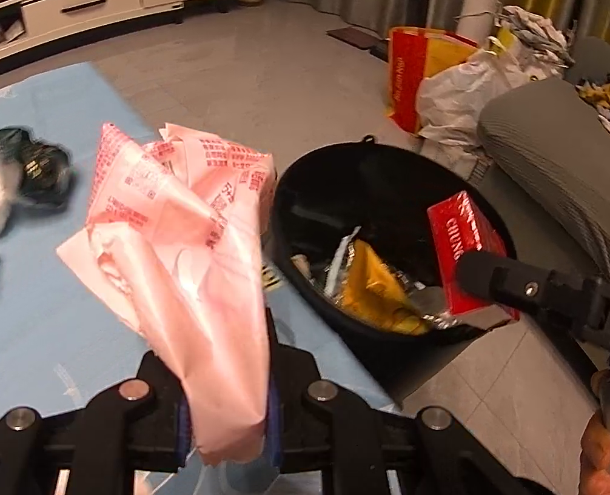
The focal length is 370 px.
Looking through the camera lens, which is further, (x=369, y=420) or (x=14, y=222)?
(x=14, y=222)

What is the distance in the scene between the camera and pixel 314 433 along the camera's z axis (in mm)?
71

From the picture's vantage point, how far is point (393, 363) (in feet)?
0.807

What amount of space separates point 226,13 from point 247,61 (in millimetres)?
767

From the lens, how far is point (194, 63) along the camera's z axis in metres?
1.347

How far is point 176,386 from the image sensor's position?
7.6 cm

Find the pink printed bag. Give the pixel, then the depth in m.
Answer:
(193, 262), 0.094 m

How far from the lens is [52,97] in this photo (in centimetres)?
35.0

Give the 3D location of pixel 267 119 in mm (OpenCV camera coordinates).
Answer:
(-111, -404, 1132)

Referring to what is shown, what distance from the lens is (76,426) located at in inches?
2.47

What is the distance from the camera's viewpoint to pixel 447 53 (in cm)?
102.2

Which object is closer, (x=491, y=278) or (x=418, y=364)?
(x=491, y=278)

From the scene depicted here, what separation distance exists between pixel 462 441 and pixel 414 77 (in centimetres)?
124.5

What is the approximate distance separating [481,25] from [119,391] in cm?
179.6

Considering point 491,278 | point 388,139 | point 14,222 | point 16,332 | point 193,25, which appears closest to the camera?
point 491,278

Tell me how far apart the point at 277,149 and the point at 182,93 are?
450 mm

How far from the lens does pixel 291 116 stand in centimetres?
116.9

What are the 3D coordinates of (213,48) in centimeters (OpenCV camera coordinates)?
(-37.9, -89.9, 147.8)
